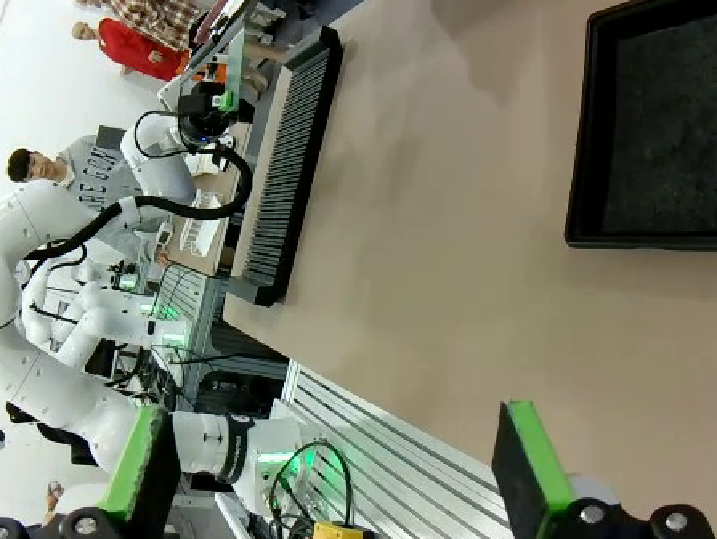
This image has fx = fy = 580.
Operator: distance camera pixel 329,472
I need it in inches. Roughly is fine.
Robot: 38 inches.
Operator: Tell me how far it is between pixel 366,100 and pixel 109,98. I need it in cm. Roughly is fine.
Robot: 492 centimeters.
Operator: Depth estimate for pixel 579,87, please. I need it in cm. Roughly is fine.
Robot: 45 centimeters.
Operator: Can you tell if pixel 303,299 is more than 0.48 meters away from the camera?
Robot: Yes.
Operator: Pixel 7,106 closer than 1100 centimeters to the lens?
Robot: Yes.
